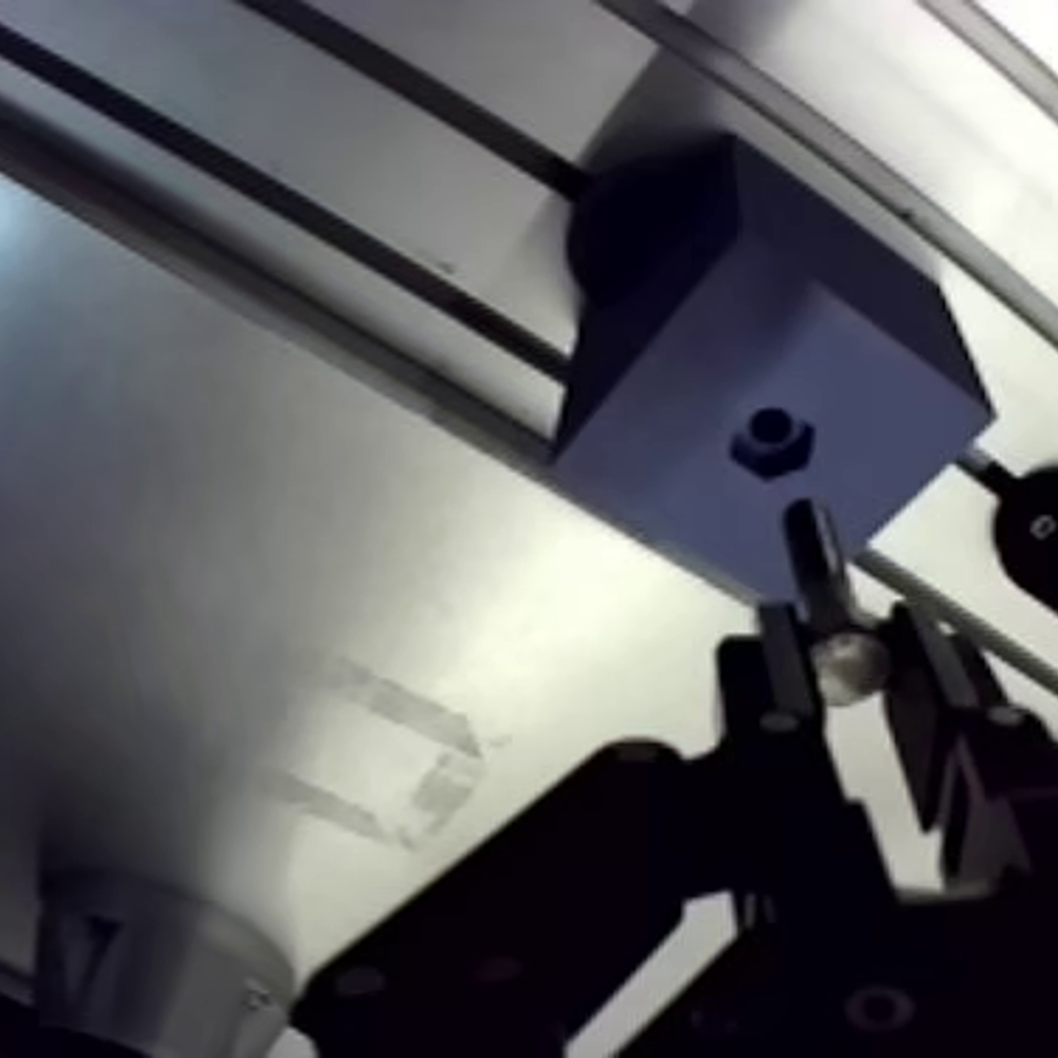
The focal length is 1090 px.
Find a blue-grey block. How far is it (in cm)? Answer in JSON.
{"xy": [761, 313], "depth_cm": 22.4}
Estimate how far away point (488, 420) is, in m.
0.323
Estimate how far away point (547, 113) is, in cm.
26.5
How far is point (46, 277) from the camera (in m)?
0.283
